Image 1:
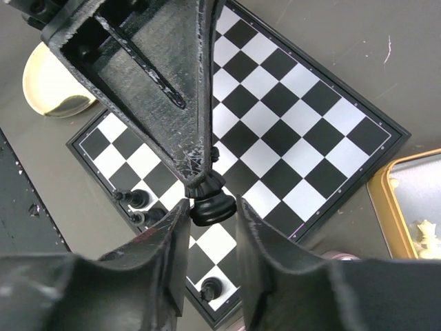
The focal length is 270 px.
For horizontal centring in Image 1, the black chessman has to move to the right.
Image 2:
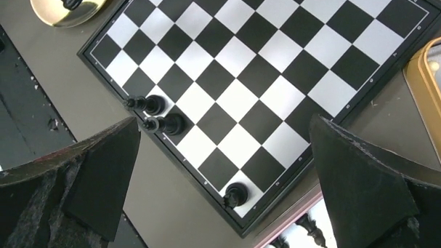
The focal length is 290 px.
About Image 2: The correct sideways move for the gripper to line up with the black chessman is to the left.
